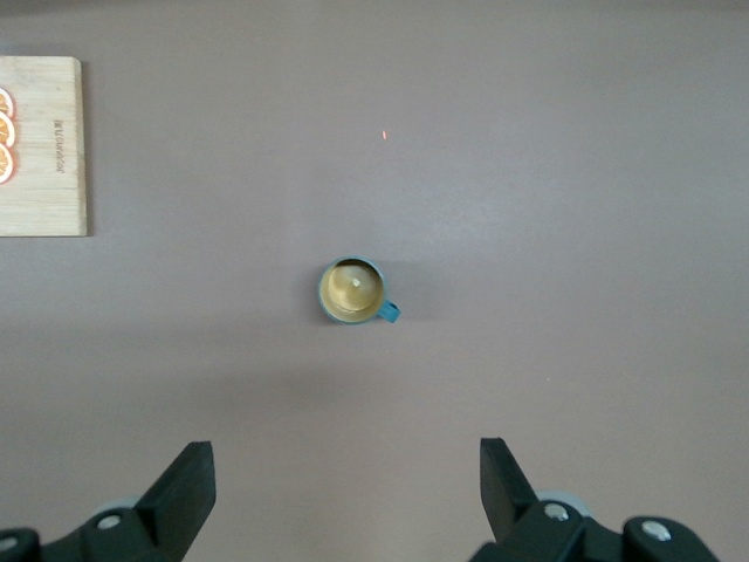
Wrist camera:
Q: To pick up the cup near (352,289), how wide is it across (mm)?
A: ~90 millimetres
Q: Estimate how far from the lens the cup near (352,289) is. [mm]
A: ~624 millimetres
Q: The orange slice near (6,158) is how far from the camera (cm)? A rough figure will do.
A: ~60 centimetres
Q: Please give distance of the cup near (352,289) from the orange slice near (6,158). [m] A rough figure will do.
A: ~0.49 metres
